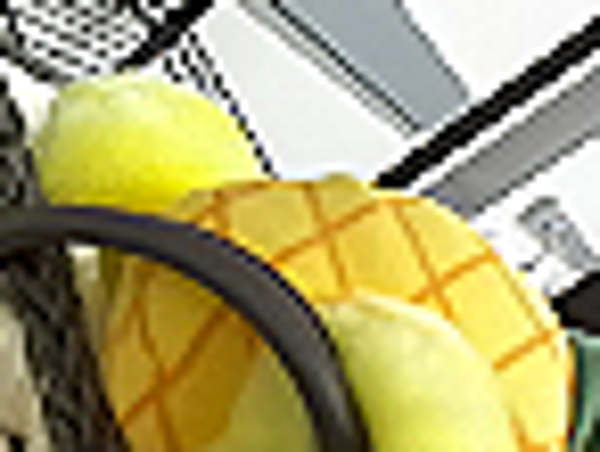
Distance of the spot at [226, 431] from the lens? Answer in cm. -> 13.8 cm
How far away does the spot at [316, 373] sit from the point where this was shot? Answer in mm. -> 121 mm
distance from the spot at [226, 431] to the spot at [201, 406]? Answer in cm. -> 0.7 cm
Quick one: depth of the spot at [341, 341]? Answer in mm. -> 129 mm
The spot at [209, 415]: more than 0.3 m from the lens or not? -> no
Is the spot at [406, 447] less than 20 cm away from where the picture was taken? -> yes
